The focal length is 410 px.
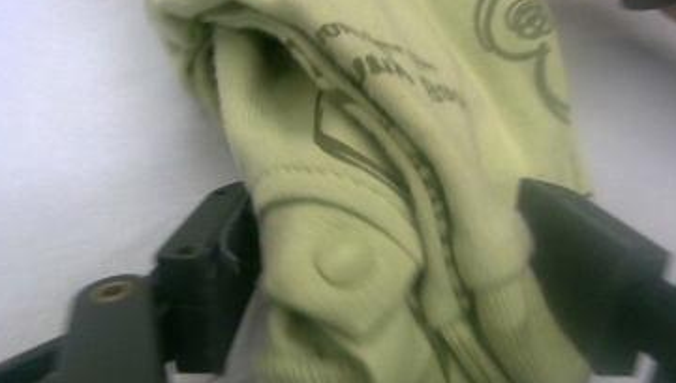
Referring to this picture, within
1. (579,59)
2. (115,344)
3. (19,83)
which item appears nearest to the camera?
(115,344)

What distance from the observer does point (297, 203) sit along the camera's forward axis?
0.07 meters

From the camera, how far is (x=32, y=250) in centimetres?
10.0

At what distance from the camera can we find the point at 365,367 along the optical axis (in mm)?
67

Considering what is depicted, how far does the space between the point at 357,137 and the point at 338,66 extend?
1.4 centimetres

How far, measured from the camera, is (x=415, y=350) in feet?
0.24

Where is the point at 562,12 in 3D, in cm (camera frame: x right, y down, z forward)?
(11.2, -8.9, 20.2)

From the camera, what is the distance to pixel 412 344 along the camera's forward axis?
2.87 inches

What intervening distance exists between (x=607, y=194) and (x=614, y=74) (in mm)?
74

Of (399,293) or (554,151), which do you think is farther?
(554,151)

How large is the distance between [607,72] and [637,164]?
0.05 metres

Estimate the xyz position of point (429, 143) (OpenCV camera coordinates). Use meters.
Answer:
(0.017, -0.009, 0.075)

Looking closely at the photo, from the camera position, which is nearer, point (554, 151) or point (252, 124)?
point (252, 124)

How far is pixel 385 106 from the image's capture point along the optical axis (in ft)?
0.25

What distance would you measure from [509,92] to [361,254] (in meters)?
0.06

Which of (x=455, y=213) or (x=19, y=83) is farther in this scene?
(x=19, y=83)

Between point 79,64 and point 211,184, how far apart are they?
0.258ft

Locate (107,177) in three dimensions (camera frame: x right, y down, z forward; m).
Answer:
(-0.065, -0.004, 0.115)

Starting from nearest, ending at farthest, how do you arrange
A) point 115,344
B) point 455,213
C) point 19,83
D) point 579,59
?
point 115,344
point 455,213
point 19,83
point 579,59

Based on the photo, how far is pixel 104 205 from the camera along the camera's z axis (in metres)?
0.11

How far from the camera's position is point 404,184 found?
7.8 centimetres

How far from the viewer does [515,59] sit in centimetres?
10.5
